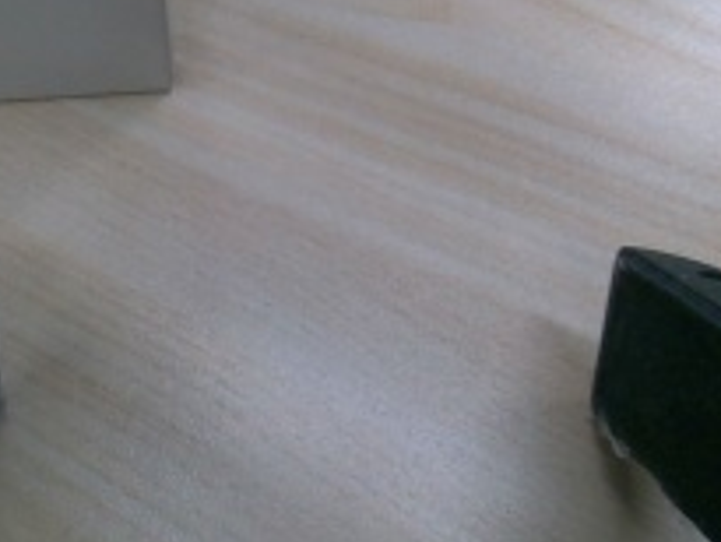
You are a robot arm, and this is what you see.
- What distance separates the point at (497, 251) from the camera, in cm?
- 12.4 centimetres from the camera.
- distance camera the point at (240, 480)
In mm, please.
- 103 millimetres.
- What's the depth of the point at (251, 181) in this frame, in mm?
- The depth is 123 millimetres.
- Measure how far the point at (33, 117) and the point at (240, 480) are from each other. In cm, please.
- Just about 7.0 centimetres.
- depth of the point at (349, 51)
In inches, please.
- That's 5.4 inches.
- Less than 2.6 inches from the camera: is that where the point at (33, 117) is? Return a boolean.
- False
